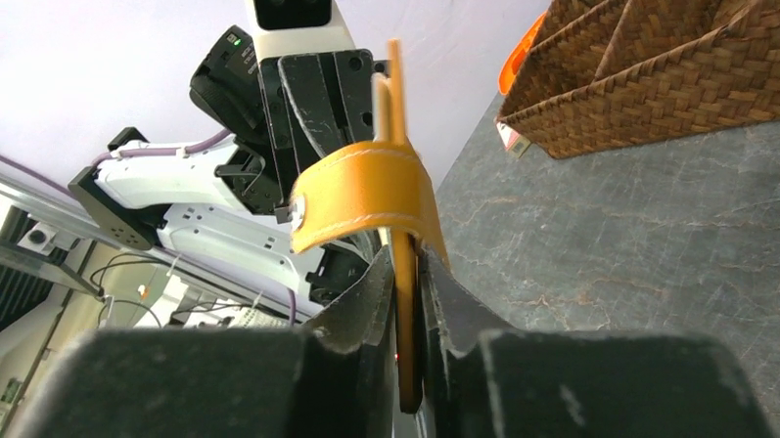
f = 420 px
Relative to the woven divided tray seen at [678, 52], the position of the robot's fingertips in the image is lower.
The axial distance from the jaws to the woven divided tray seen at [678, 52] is 13.6 centimetres.
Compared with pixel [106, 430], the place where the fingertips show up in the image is higher.
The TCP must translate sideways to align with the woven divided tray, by 15.3 centimetres to the right.
